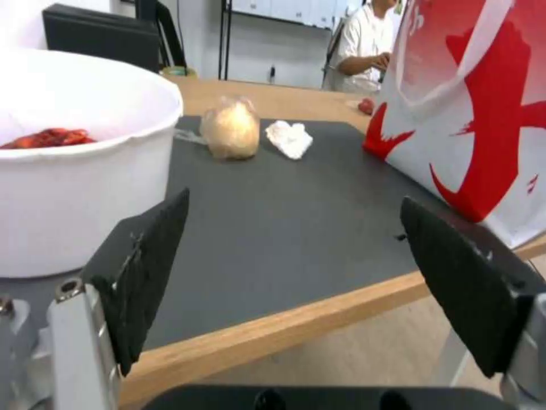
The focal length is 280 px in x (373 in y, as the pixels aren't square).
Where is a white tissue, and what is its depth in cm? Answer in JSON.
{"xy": [293, 141], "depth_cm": 47.0}
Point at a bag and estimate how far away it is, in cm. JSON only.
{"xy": [458, 121], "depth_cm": 38.4}
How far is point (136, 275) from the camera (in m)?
0.085
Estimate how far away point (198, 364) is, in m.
0.208
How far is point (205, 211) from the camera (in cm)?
32.5
